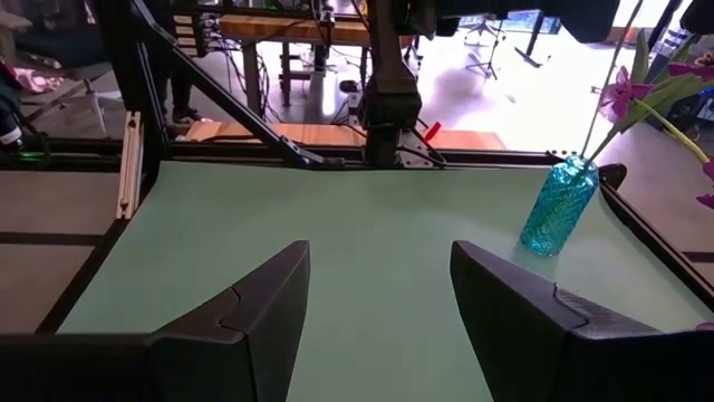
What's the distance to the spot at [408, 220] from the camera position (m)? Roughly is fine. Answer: In this image, the depth of the spot at [408, 220] is roughly 0.52 m.
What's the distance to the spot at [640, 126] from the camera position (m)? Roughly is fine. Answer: In this image, the depth of the spot at [640, 126] is roughly 2.88 m.
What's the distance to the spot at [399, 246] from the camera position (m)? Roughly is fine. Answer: In this image, the depth of the spot at [399, 246] is roughly 0.48 m.
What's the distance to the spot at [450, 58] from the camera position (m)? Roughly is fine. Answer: In this image, the depth of the spot at [450, 58] is roughly 3.86 m.
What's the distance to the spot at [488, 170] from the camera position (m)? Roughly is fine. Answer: In this image, the depth of the spot at [488, 170] is roughly 0.64 m.
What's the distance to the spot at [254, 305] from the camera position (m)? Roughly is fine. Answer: In this image, the depth of the spot at [254, 305] is roughly 0.07 m.
